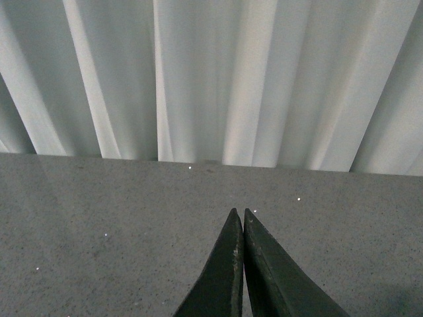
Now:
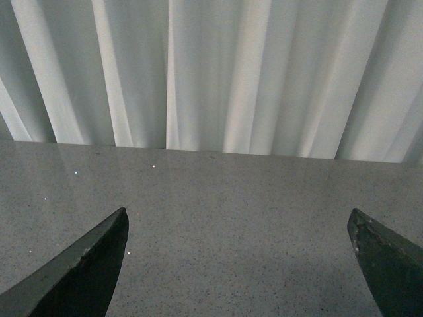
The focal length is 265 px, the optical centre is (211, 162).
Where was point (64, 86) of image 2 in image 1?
[37, 94]
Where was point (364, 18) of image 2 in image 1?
[395, 10]
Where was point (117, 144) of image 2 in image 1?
[103, 156]
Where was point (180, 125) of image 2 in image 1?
[173, 136]
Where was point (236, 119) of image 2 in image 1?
[237, 129]
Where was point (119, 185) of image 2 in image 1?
[102, 210]
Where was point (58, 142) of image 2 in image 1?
[38, 153]
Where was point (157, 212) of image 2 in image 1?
[143, 247]
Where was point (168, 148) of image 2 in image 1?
[160, 160]
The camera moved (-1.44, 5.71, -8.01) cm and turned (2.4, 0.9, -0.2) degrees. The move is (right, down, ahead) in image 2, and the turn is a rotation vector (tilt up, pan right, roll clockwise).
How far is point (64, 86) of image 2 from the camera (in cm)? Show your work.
Match in image 1: (37, 94)
Lens distortion: small
With the camera's turn undone = (37, 94) rotated by (-2.4, -0.9, 0.2) degrees = (33, 104)
Disparity in x = 33 - 64 = -31 px
Pixels from centre = 33 - 211 = -178 px
Depth = (focal length * move right - pixels from centre * move ahead) / disparity = (265 * (-1.44) - (-178) * (-8.01)) / (-31) = (-381.6 - 1425.78) / (-31) = -1807.38 / (-31) = 58.3 cm
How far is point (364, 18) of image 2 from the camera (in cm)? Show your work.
Match in image 1: (395, 10)
Lens distortion: small
With the camera's turn undone = (395, 10) rotated by (-2.4, -0.9, 0.2) degrees = (385, 27)
Disparity in x = 385 - 364 = 21 px
Pixels from centre = 385 - 211 = 174 px
Depth = (focal length * move right - pixels from centre * move ahead) / disparity = (265 * (-1.44) - 174 * (-8.01)) / 21 = (-381.6 - (-1393.74)) / 21 = 1012.14 / 21 = 48.2 cm
